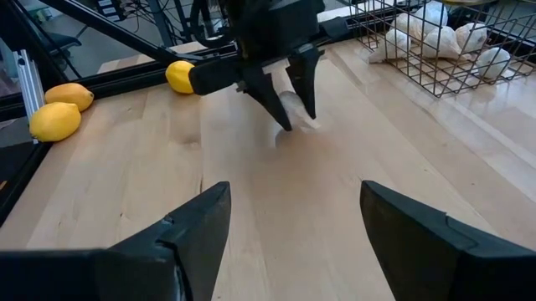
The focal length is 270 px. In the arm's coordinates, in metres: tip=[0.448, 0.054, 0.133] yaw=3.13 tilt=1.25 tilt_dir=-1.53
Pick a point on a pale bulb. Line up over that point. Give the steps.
Pale bulb: at (295, 107)
Where the gripper would land: below the image
Offset right in the image ≈ 0.008 m
Offset up in the image ≈ 0.219 m
Image right, in the arm's axes = (cos(yaw), sin(yaw)) = (cos(3.13), sin(3.13)) = (-1.000, 0.012)
Image up, in the arm's axes = (-sin(yaw), cos(yaw)) = (-0.012, -1.000)
Move = offset right · image right + offset up · image up = 0.008 · (-1.000, 0.012) + 0.219 · (-0.012, -1.000) = (-0.011, -0.219) m
Target = tip + move = (0.448, 0.054) + (-0.011, -0.219) = (0.437, -0.165) m
Distance to move = √((-0.011)² + (-0.219)²) = 0.219 m
Already lined up (within 0.02 m)? 0.219 ≥ 0.02, so no
